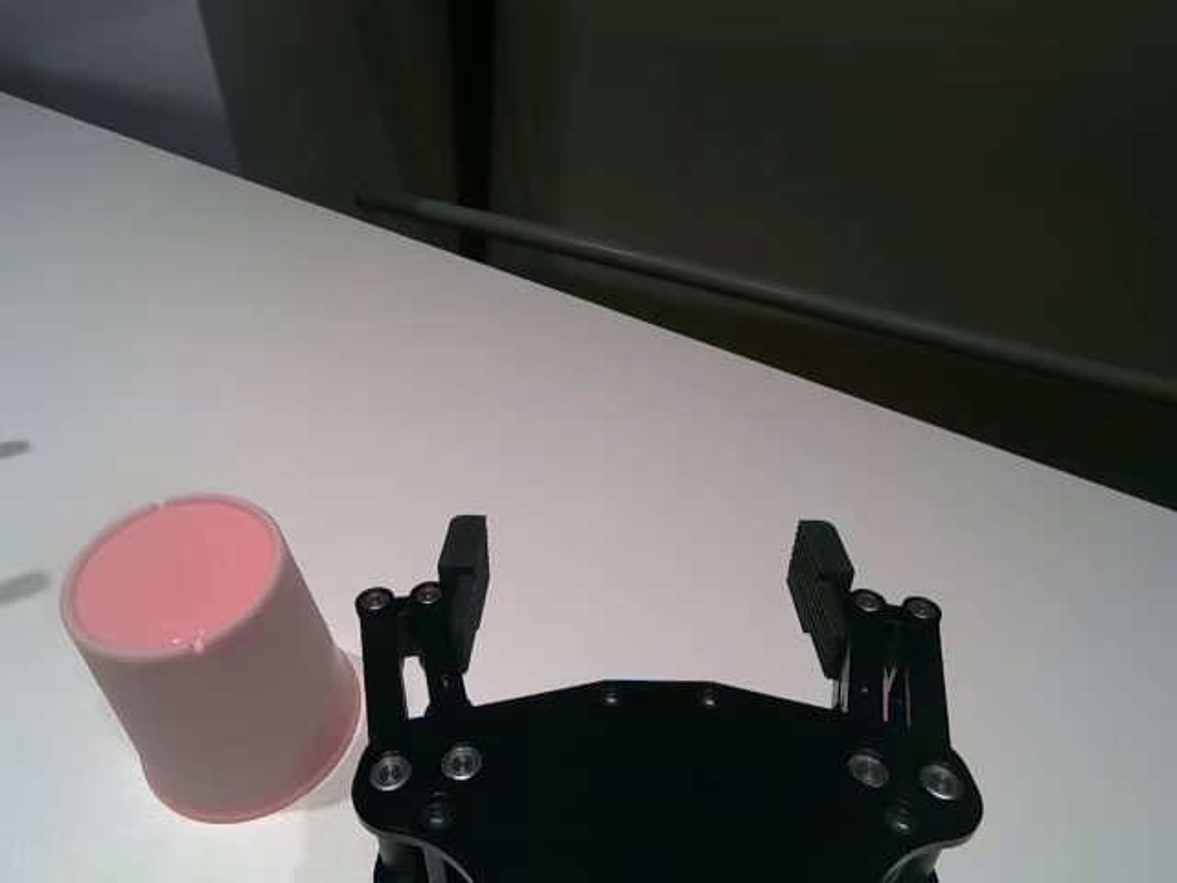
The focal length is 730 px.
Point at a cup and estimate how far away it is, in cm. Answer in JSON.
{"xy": [208, 683], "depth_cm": 17.6}
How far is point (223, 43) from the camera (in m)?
0.54
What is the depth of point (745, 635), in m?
0.28
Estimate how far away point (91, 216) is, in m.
0.46
